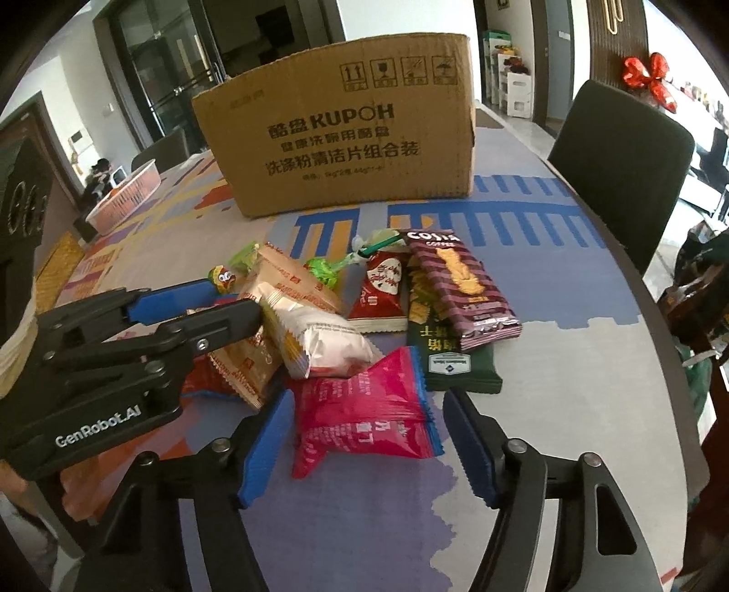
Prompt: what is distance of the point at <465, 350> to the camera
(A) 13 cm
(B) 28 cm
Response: A

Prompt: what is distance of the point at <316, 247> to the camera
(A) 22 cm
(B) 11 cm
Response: A

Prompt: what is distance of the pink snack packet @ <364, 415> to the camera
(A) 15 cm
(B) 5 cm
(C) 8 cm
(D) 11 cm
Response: D

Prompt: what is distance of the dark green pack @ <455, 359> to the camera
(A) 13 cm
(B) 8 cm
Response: A

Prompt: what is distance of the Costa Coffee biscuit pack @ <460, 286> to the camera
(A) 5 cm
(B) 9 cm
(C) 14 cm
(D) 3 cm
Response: C

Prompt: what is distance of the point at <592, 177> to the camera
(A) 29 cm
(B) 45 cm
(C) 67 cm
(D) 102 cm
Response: B

